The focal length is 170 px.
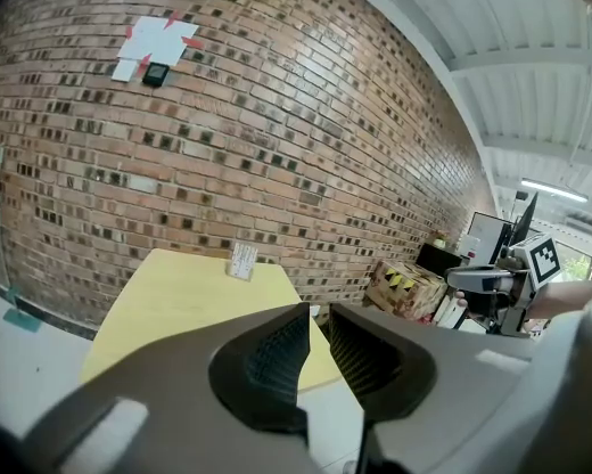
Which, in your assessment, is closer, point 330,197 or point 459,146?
point 330,197

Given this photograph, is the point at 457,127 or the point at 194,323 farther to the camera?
the point at 457,127

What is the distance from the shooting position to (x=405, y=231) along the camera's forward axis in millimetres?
1253

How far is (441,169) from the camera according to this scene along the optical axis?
46.14 inches

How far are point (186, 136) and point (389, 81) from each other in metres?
1.152

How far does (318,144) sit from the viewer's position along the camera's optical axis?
0.744m

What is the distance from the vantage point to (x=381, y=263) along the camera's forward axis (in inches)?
47.94

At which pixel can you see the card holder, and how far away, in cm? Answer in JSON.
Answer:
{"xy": [244, 261], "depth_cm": 69.0}

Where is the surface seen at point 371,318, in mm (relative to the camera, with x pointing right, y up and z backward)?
(37, -41, -77)

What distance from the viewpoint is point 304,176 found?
78.4cm

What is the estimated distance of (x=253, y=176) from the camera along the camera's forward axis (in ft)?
2.312

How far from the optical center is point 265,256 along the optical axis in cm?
87.5

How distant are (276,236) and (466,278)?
29.81 inches

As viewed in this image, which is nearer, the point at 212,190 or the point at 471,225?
the point at 212,190

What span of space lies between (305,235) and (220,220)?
1.409ft

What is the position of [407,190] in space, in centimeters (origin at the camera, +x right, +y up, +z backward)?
(82.0, 33.7, -108.6)

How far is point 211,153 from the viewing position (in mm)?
611

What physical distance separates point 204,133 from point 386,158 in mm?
993
